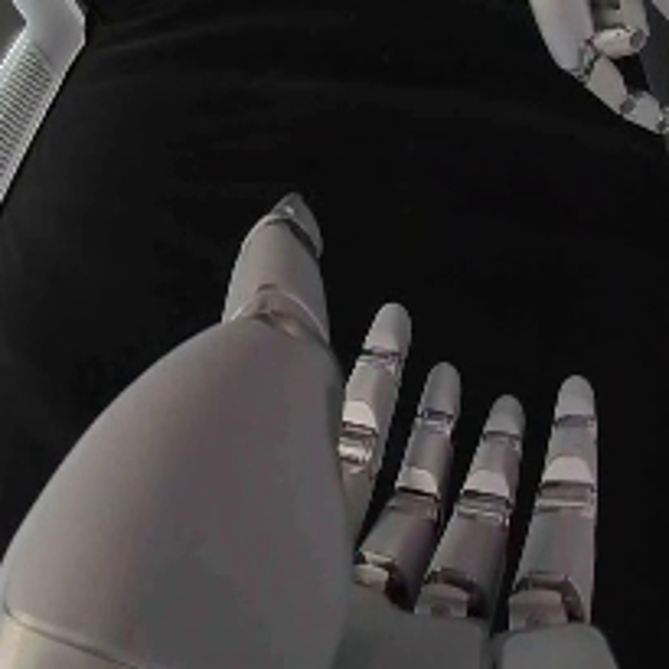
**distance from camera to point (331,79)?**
75.9 cm

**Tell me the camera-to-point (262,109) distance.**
78.7 cm

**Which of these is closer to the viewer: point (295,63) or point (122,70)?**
Point (295,63)

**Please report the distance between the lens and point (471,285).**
57.6 cm

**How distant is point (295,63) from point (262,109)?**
10.3 cm

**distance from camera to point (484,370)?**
53.9 cm

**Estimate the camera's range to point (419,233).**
61.9 cm

